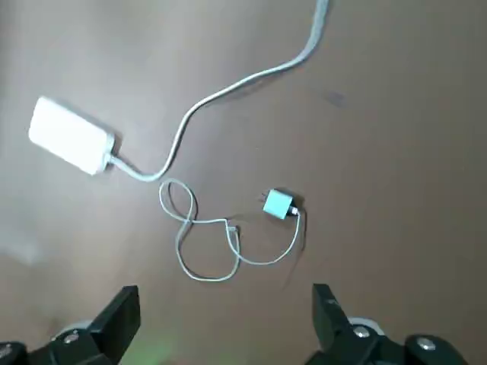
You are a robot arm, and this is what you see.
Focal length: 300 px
Does the teal phone charger near (280, 204) sit on the left-hand side of the gripper in this picture? (Y/N) N
find the forward offset of the teal phone charger near (280, 204) from the fingertips along the gripper's axis
(Unit: centimetres) Tell me briefly. That'd be 36.8 centimeters.
